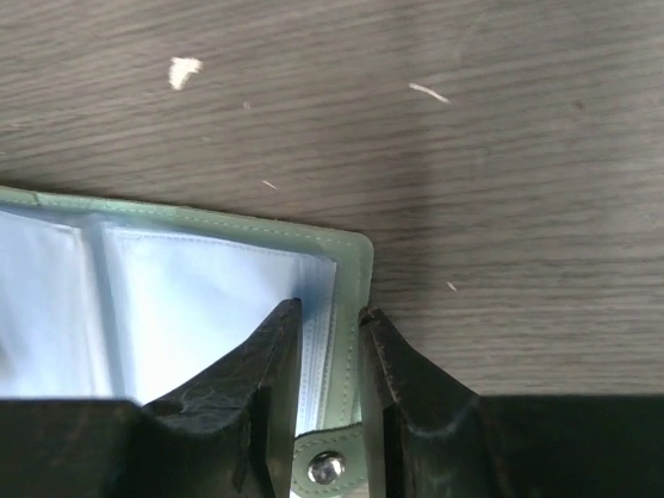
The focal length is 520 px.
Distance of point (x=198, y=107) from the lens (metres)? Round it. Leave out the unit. 0.14
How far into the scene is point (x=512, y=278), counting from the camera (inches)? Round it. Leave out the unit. 5
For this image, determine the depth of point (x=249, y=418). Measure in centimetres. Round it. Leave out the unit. 7
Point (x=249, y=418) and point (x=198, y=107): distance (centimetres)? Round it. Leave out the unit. 10
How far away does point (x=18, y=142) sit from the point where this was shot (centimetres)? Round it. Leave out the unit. 16
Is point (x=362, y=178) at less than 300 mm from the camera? yes
